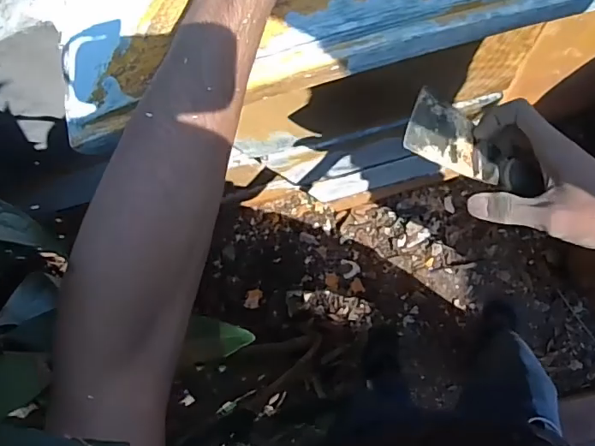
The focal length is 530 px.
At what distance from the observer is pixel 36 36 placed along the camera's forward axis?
0.420m

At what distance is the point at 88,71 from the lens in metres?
0.370

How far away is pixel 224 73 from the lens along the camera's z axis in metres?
0.275

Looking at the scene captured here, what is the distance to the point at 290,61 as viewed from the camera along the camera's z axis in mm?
361

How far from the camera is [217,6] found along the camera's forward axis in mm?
277

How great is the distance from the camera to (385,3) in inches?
13.01

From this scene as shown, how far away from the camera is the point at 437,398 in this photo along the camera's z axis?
53.23 inches

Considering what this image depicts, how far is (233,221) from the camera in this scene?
5.389 ft

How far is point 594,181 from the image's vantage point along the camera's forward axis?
1.057 ft
